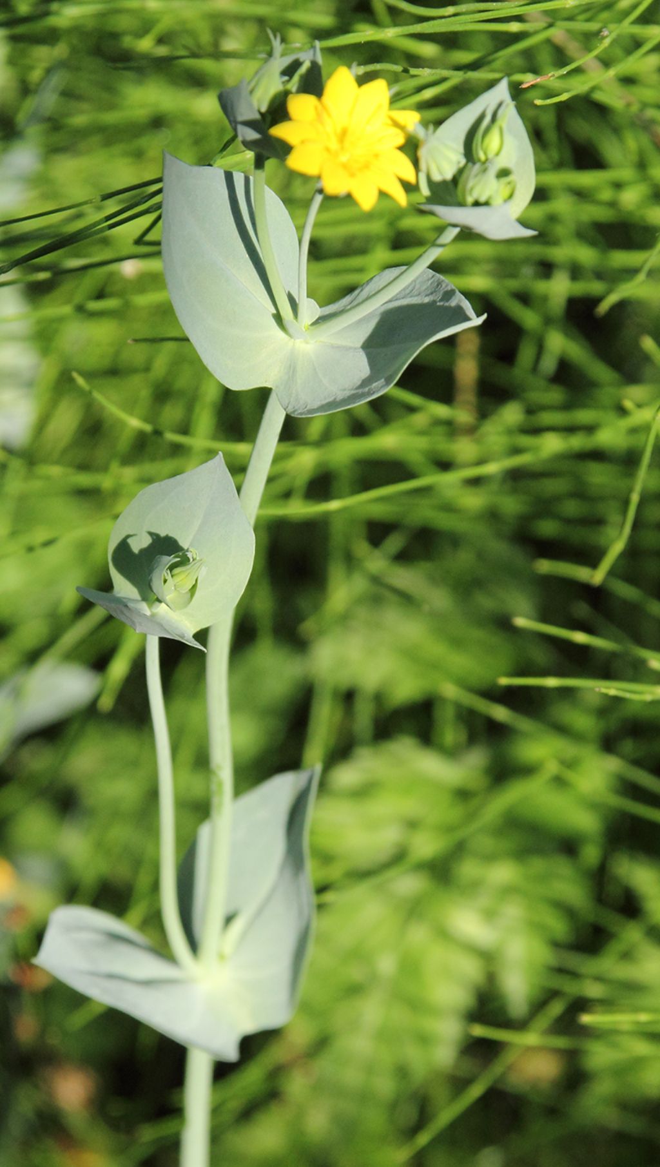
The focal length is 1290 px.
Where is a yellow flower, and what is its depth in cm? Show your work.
Position in the image: (349, 139)
Edge pixels: (291, 93), (415, 181)
Span in the image = √((415 - 291)² + (181 - 93)²) = 152 px
Physical span ≈ 1.4 cm
Distance = focal length · physical span / span in the image = 1290 · 1.4 / 152 = 11.9 cm
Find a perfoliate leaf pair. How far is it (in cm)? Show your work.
Position in the image: (254, 319)
Edge pixels: (162, 230), (401, 370)
Span in the image = √((401 - 162)² + (370 - 230)²) = 277 px
Physical span ≈ 2.8 cm
Distance = focal length · physical span / span in the image = 1290 · 2.8 / 277 = 13.0 cm
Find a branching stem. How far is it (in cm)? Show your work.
Position in the image: (165, 816)
Edge pixels: (151, 636), (184, 968)
Span in the image = √((184 - 151)² + (968 - 636)²) = 334 px
Physical span ≈ 3.6 cm
Distance = focal length · physical span / span in the image = 1290 · 3.6 / 334 = 13.9 cm
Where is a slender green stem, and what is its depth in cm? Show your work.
Position in the image: (223, 705)
Edge pixels: (205, 962), (270, 397)
Span in the image = √((270 - 205)² + (962 - 397)²) = 569 px
Physical span ≈ 6.2 cm
Distance = focal length · physical span / span in the image = 1290 · 6.2 / 569 = 14.1 cm
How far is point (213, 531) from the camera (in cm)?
12.9
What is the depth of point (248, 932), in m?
0.159
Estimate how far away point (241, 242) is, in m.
0.133
